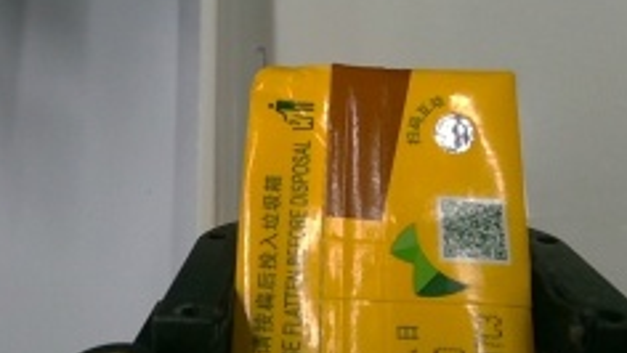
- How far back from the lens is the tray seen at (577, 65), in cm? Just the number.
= 21.0
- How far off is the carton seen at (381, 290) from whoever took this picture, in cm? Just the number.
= 7.0
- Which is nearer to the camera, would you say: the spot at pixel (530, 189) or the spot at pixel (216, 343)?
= spot at pixel (216, 343)
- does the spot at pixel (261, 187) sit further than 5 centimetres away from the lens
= yep
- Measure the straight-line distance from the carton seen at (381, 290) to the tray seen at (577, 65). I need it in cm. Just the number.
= 17.3
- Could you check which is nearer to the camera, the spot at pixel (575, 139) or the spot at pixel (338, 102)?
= spot at pixel (338, 102)
